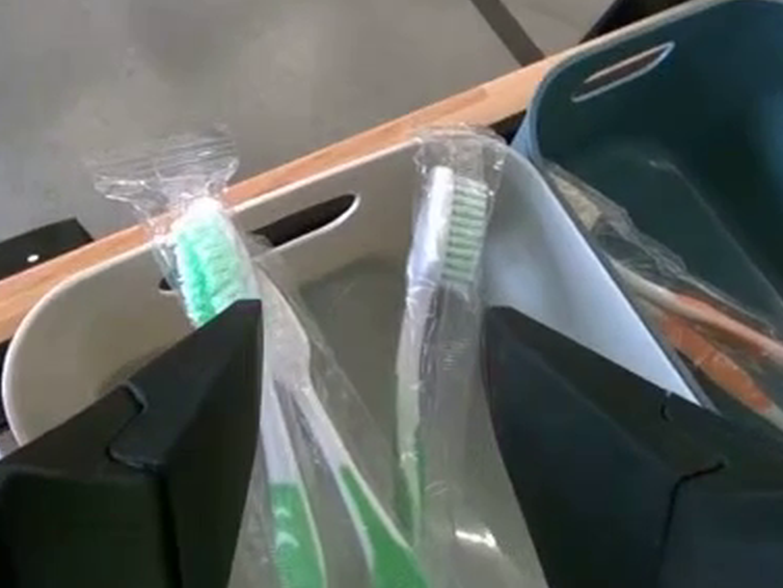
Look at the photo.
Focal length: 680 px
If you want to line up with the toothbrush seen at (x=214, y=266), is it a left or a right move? left
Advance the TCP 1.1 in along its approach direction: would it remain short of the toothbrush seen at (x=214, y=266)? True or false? true
